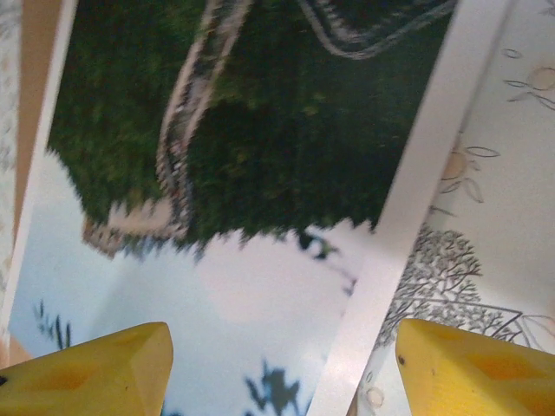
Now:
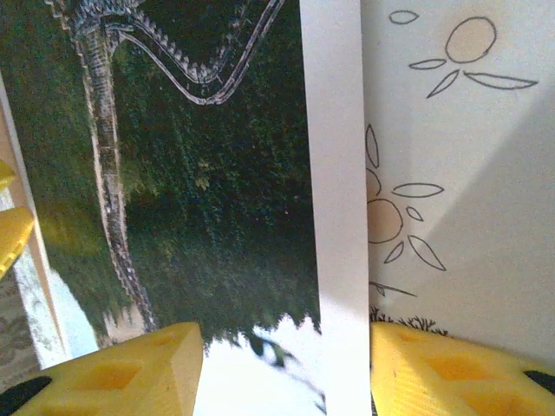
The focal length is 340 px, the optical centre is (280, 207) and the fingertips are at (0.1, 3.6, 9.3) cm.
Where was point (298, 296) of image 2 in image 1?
[365, 205]
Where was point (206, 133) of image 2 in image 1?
[333, 76]
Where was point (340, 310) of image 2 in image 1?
[397, 222]
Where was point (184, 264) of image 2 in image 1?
[254, 169]
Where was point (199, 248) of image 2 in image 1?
[280, 158]
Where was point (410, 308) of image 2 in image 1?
[449, 224]
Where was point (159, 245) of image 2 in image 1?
[233, 149]
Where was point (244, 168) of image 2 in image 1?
[356, 108]
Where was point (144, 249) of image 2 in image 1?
[210, 149]
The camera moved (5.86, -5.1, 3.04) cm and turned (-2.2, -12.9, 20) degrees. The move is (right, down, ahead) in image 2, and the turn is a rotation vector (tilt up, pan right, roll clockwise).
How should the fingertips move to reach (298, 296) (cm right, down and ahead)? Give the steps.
Match in image 1: (365, 205)
Lens distortion: small
Without the rotation = (365, 205) rotated by (2.2, 12.9, -20) degrees = (443, 146)
Shift in y = 146 - 296 = -150 px
Pixels from centre = 146 - 207 = -61 px
Depth = (focal length * move down - pixels from centre * move ahead) / shift = (340 * (-5.1) - (-61) * 3.04) / (-150) = (-1734 - (-185.44)) / (-150) = -1548.56 / (-150) = 10.3 cm
Right of the camera = (x - centre x) * depth / focal length = (298 - 280) * 10.3 / 340 = 0.5 cm
Down from the camera = (y - centre y) * depth / focal length = (296 - 207) * 10.3 / 340 = 2.7 cm
Offset = (right, down, depth) - fingertips = (0.5, 2.7, 10.3) - (0.1, 3.6, 9.3) = (0.4, -0.9, 1.0) cm
Between the fingers? maybe
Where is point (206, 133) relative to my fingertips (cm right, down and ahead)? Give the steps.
Match in image 1: (333, 76)
Lens distortion: small
Without the rotation = (333, 76) rotated by (2.2, 12.9, -20) degrees = (360, 30)
Shift in x = 360 - 206 = 154 px
Pixels from centre = 360 - 280 = 80 px
Depth = (focal length * move right - pixels from centre * move ahead) / shift = (340 * 5.86 - 80 * 3.04) / 154 = (1992.4 - 243.2) / 154 = 1749.2 / 154 = 11.4 cm
Right of the camera = (x - centre x) * depth / focal length = (206 - 280) * 11.4 / 340 = -2.5 cm
Down from the camera = (y - centre y) * depth / focal length = (133 - 207) * 11.4 / 340 = -2.5 cm
Offset = (right, down, depth) - fingertips = (-2.5, -2.5, 11.4) - (0.1, 3.6, 9.3) = (-2.6, -6.1, 2.1) cm
Between the fingers? no
